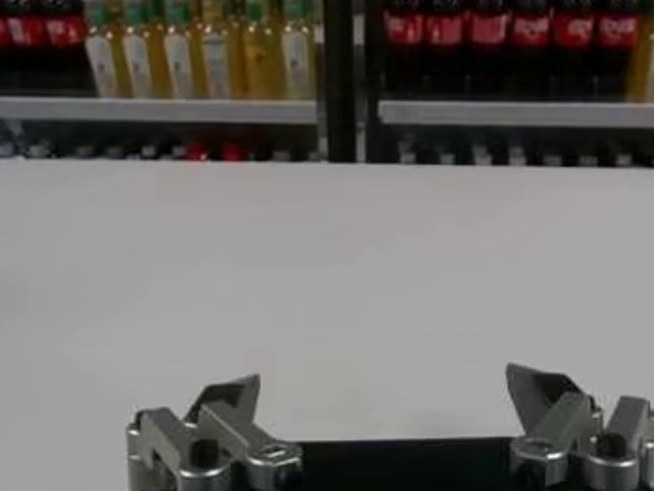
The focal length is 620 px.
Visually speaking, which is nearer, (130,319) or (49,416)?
(49,416)

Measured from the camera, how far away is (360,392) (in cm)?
32.4

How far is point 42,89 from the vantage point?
1.185 meters

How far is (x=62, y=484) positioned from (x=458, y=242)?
11.98 inches

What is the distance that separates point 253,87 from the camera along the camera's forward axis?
112.0 centimetres

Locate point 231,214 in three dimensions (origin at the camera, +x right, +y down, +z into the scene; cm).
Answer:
(-7.9, -2.6, 52.6)

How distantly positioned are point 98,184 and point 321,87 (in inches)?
19.05

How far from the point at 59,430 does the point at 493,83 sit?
0.928 m

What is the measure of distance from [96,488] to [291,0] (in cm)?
93.4

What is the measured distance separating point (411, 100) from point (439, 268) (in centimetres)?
67.7

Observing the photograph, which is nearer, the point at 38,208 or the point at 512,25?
the point at 38,208

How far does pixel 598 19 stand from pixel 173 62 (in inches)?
28.86

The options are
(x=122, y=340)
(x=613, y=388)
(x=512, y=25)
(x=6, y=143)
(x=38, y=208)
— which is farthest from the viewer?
(x=6, y=143)

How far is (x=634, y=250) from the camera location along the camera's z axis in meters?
0.444

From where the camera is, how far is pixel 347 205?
0.531 m

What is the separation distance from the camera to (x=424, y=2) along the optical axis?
1.015 metres

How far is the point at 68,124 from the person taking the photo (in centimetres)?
138.9

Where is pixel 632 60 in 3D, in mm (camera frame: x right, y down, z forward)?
(518, -313, 1001)

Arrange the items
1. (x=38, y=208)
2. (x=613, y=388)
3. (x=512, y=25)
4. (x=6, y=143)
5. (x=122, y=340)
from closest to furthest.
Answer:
(x=613, y=388)
(x=122, y=340)
(x=38, y=208)
(x=512, y=25)
(x=6, y=143)

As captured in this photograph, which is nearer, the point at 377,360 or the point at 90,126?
the point at 377,360

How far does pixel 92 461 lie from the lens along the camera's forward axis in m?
0.294

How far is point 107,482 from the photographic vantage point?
28.3cm

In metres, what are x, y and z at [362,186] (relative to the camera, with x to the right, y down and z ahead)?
(0.034, -0.054, 0.567)
